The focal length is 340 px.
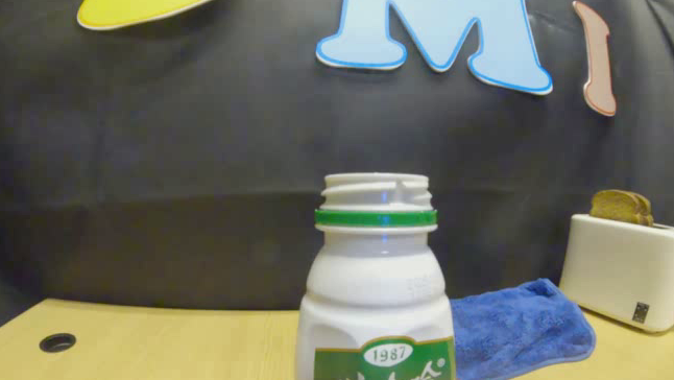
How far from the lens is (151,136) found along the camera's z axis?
1.314 feet

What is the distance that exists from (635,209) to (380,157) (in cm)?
40.0

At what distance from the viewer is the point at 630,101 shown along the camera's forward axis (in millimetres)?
522

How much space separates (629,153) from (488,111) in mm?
419

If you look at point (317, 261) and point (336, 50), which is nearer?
point (317, 261)

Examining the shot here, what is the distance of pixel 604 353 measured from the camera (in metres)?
0.265

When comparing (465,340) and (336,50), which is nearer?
(465,340)

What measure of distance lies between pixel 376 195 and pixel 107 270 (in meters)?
0.499

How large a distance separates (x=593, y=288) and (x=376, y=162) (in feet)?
1.352

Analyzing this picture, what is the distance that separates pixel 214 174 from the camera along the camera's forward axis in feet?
1.367

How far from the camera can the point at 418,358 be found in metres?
0.080

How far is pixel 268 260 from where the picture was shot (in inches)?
17.29

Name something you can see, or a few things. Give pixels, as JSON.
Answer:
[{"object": "green neck ring", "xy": [376, 219]}]

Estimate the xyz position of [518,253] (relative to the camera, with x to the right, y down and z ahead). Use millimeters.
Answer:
(295, 109, 486)

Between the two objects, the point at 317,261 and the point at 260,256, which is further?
the point at 260,256

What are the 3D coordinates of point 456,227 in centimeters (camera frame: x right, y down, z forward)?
(17.2, 5.8, 46.4)

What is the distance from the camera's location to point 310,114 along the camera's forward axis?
0.423m

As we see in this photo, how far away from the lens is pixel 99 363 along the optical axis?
262mm
